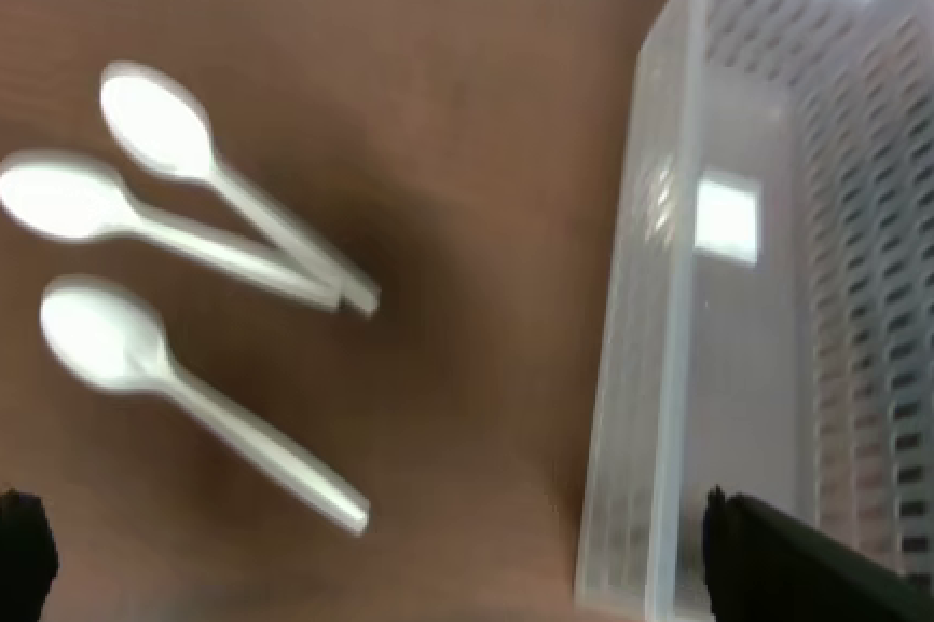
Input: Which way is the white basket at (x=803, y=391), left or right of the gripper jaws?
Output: right
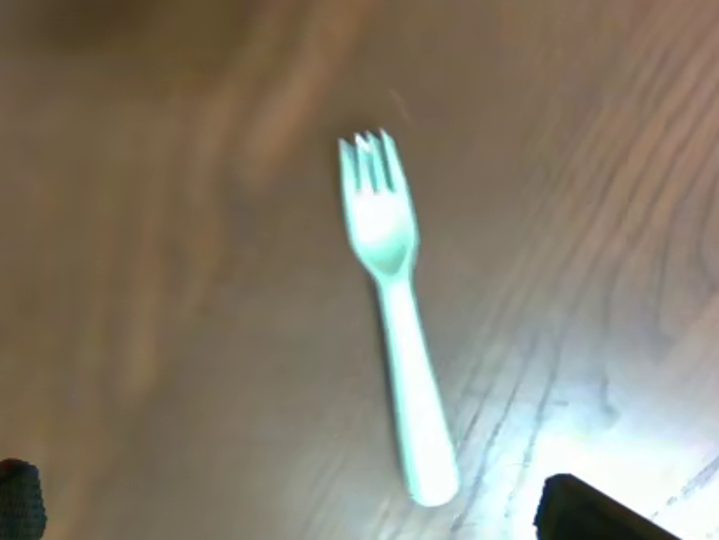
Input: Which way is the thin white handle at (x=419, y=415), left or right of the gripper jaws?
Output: right
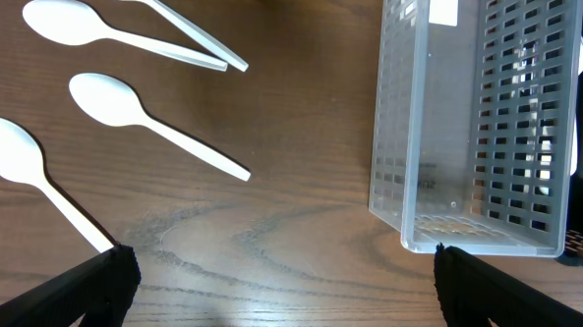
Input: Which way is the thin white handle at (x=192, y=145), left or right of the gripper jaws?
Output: left
